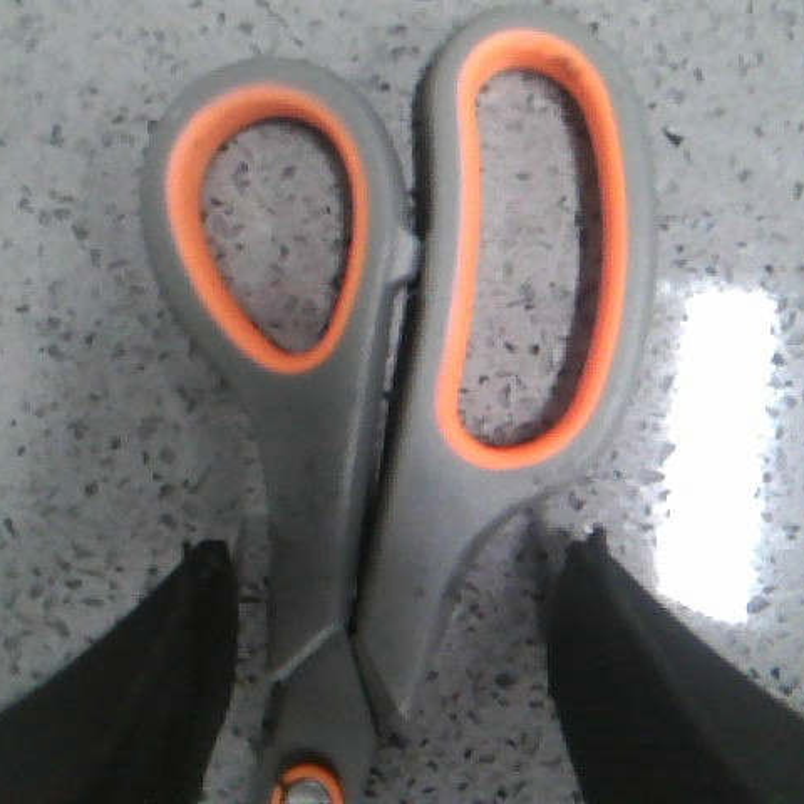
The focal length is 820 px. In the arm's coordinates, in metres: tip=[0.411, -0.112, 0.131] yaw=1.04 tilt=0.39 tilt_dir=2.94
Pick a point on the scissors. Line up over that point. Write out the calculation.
Scissors: pixel (359, 603)
Where the gripper would land: (400, 594)
Error right in the image ≈ -0.006 m
Error up in the image ≈ -0.002 m
Image right, in the arm's axes = (cos(yaw), sin(yaw)) = (cos(1.04), sin(1.04)) = (0.506, 0.862)
Image up, in the arm's axes = (-sin(yaw), cos(yaw)) = (-0.862, 0.506)
Move = error right · image right + error up · image up = -0.006 · (0.506, 0.862) + (-0.002) · (-0.862, 0.506) = (-0.001, -0.006) m
New position = tip + move = (0.411, -0.112) + (-0.001, -0.006) = (0.410, -0.118) m
Length of the move = √((-0.001)² + (-0.006)²) = 0.006 m
Lined up already (within 0.02 m)? 0.006 < 0.02, so yes
